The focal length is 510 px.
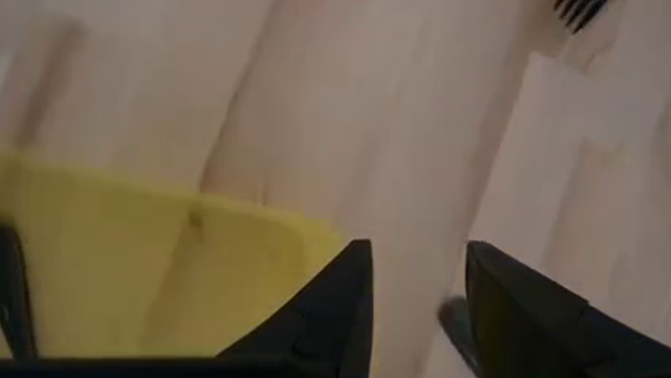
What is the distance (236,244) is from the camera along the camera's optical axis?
255 millimetres

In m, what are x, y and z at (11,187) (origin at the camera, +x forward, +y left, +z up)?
(0.239, 0.142, 0.001)

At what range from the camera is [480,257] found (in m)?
0.102

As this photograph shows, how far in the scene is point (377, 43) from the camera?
0.861 feet

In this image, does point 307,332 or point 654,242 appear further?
point 654,242

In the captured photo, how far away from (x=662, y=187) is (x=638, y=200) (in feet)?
0.061

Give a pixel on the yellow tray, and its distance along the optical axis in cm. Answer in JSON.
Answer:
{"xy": [113, 245], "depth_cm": 24.6}

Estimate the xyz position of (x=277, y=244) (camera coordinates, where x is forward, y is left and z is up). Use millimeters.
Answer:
(258, 28, -27)

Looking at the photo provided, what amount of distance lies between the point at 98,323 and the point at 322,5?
185 millimetres

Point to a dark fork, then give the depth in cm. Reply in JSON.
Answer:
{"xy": [2, 277], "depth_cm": 23.6}

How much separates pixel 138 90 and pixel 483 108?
0.174 meters

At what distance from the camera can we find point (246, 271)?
0.256 metres

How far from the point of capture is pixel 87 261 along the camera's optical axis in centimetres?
24.5

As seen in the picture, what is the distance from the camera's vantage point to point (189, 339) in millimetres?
253

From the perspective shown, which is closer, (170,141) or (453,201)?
(170,141)

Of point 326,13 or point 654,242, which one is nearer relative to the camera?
point 326,13

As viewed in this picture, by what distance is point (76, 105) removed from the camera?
0.242m

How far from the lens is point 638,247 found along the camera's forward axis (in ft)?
0.954
